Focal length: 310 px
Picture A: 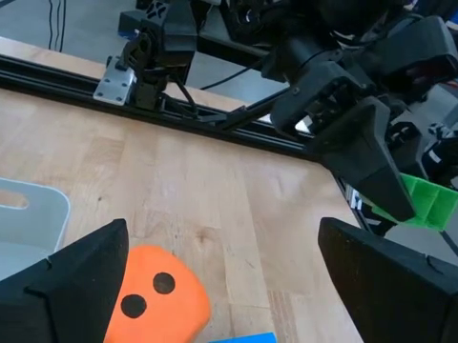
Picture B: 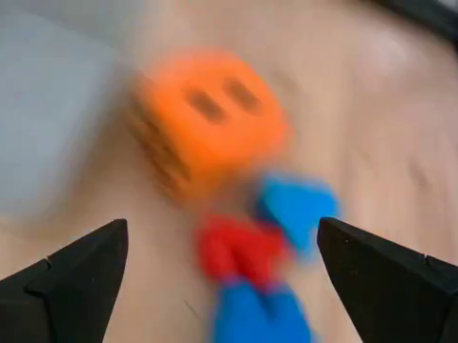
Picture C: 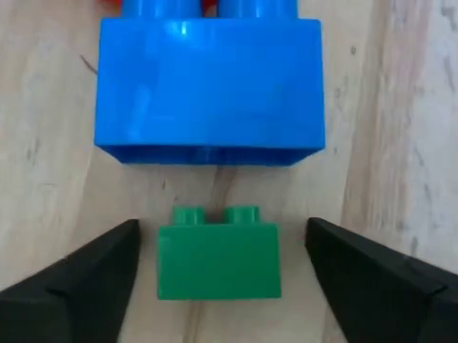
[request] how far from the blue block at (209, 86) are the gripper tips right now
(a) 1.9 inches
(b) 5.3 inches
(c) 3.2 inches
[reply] a
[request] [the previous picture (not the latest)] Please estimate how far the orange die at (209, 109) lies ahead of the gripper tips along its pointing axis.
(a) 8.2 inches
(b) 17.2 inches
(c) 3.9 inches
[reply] c
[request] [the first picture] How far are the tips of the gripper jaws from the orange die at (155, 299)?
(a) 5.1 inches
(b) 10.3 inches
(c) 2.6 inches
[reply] a
